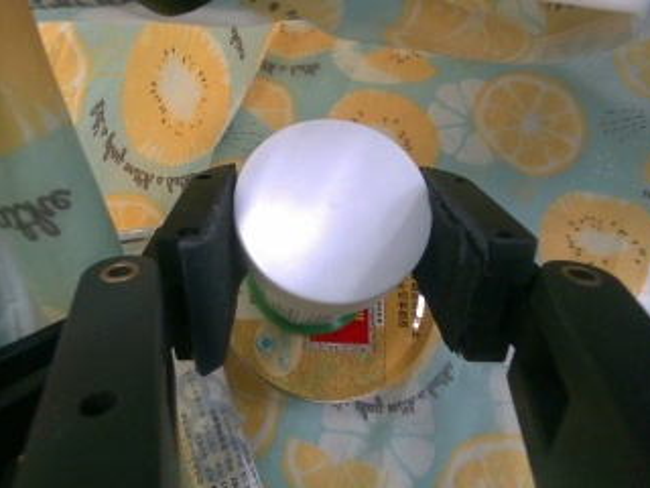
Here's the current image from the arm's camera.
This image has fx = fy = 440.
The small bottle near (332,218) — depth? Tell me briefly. The small bottle near (332,218) sits about 3 inches away.
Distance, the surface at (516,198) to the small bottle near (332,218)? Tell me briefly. About 5 inches, straight-line.
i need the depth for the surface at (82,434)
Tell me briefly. That's 2 inches.
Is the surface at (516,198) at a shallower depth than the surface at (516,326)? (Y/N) N
